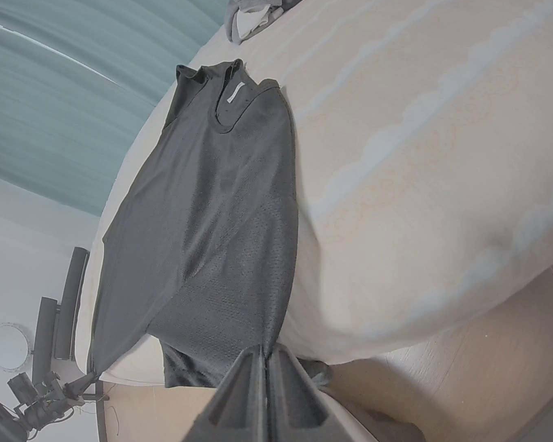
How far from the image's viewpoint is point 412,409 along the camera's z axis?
28.3 cm

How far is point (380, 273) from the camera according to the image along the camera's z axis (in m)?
0.088

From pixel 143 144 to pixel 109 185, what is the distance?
1.708m

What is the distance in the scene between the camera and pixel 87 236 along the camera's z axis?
1869 millimetres

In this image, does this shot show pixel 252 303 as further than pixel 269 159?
No

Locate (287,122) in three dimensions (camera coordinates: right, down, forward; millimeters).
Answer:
(9, -73, 150)

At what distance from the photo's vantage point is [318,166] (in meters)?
0.123

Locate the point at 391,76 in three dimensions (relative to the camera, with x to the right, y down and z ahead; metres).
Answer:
(0.071, -0.089, 0.108)

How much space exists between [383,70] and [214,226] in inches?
6.30

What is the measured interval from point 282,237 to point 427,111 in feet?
0.319

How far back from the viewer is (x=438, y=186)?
7.7 centimetres

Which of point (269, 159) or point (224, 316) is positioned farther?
point (269, 159)

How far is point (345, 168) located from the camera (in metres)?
0.111

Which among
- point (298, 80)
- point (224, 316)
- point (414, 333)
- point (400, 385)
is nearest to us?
point (414, 333)

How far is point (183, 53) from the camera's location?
1199mm

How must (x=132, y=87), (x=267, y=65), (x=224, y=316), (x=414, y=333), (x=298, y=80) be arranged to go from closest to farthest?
1. (x=414, y=333)
2. (x=224, y=316)
3. (x=298, y=80)
4. (x=267, y=65)
5. (x=132, y=87)

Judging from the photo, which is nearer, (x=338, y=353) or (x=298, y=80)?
(x=338, y=353)

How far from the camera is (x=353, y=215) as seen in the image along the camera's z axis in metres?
0.099

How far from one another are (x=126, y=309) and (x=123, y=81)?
177.8 cm

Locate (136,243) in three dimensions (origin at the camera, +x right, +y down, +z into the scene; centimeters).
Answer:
(-22.6, 3.3, 29.7)

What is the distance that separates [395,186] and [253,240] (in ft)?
0.253

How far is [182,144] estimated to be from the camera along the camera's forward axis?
306 mm

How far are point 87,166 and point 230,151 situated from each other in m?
2.350
